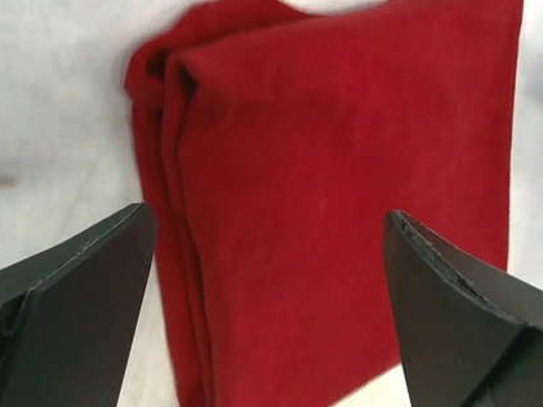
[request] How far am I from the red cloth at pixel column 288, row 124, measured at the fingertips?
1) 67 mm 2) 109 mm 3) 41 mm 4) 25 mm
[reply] 1
